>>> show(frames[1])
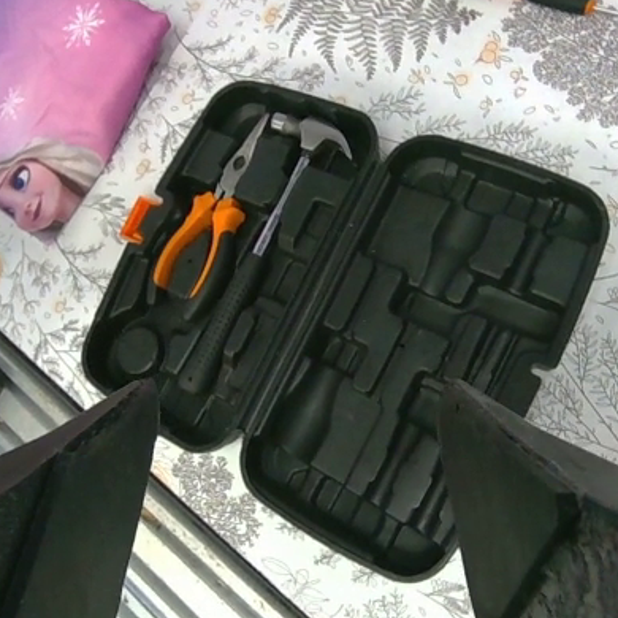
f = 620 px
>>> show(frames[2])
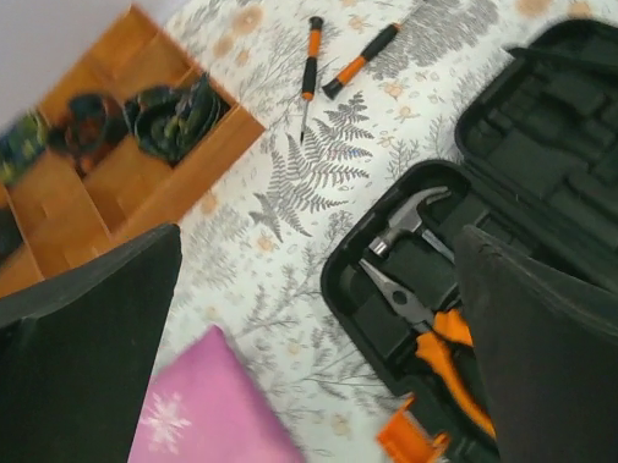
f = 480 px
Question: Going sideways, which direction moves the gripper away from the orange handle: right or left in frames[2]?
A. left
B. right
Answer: A.

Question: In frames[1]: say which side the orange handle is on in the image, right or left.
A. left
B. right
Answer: A.

